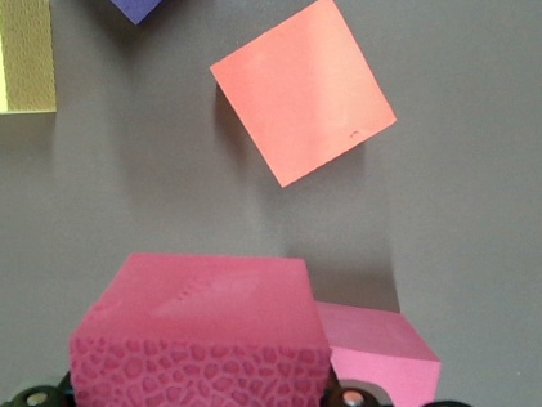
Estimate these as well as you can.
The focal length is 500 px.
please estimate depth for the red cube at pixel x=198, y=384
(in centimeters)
11.3 cm
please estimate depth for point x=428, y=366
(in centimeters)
24.0 cm
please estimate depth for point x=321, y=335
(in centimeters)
11.9 cm
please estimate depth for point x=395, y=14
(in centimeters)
27.0 cm
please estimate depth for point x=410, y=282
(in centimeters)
29.7 cm
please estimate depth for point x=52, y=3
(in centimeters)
25.8 cm
